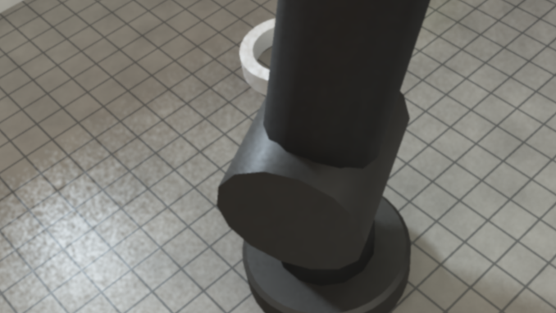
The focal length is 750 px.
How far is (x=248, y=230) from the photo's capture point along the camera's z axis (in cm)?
53.0

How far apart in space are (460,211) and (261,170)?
0.26 metres

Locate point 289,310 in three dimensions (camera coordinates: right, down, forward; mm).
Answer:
(9, 120, 582)

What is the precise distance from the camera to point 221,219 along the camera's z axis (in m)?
0.69

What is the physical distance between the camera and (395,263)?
59.7 centimetres

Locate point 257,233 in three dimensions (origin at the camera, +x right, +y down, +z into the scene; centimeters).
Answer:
(-1.5, 5.5, 52.9)

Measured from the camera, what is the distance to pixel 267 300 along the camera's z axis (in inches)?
23.27

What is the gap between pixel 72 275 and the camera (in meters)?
0.67

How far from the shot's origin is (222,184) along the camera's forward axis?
1.628 feet

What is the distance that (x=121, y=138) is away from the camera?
0.77 meters

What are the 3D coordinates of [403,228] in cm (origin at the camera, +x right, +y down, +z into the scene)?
(10.4, 6.0, 61.8)

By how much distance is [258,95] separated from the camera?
78.6cm

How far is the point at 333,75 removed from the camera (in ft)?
1.33

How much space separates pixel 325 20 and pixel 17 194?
0.46 meters

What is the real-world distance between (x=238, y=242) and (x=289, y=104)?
25.4cm
